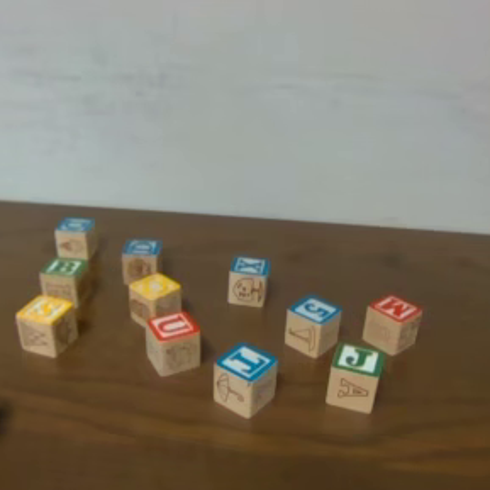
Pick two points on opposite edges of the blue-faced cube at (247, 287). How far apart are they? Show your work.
Actual span ≈ 3.8 cm
Endpoints: (245, 304), (251, 258)
Apparent span = sqrt((251 - 245)^2 + (304 - 258)^2) = 46 px
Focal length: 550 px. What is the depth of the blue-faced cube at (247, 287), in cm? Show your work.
Depth = focal length * actual span / apparent span = 550 * 3.8 / 46 = 45.4 cm
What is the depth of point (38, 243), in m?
0.55
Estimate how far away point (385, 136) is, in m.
0.57
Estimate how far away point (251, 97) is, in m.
0.56
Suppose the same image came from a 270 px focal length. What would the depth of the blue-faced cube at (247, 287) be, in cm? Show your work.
Depth = focal length * actual span / apparent span = 270 * 3.8 / 46 = 22.3 cm
